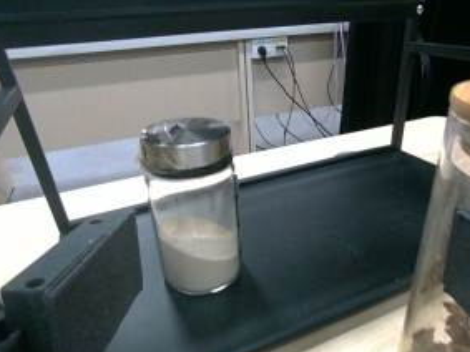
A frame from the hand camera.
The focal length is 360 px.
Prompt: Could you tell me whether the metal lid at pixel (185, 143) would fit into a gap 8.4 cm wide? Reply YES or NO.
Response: YES

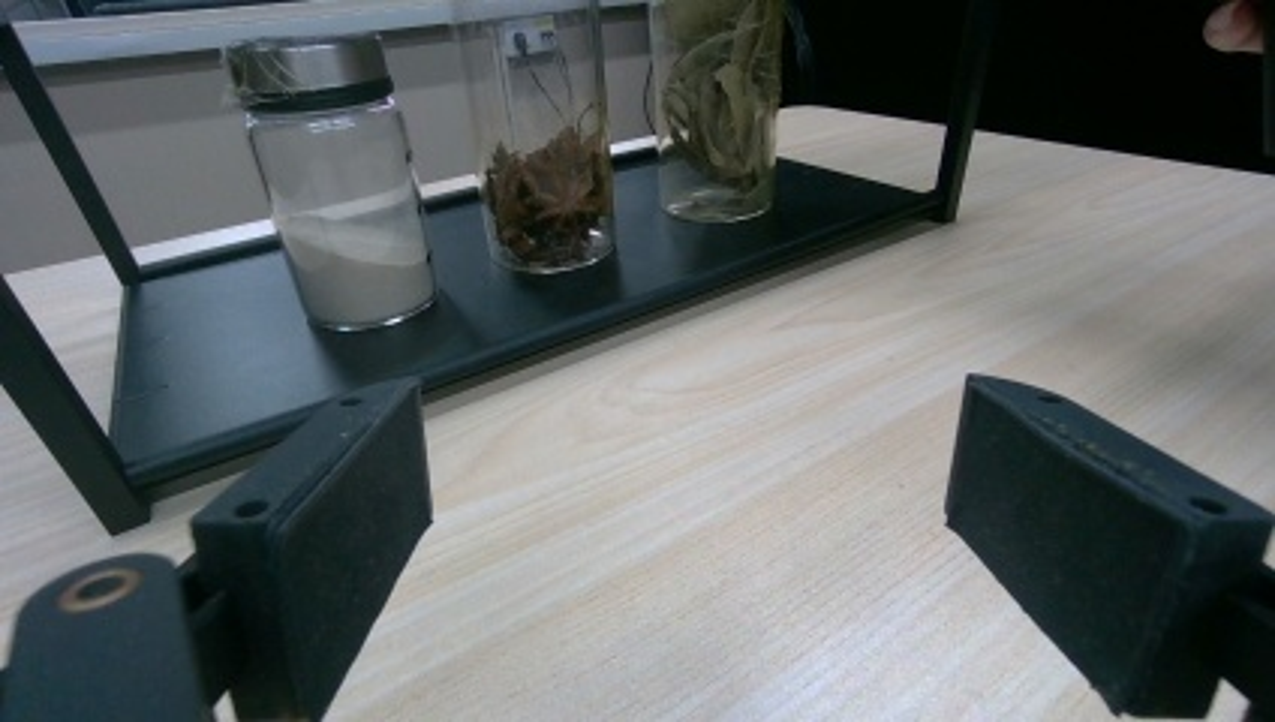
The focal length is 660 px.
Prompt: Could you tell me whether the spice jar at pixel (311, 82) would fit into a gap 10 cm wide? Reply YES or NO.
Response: YES

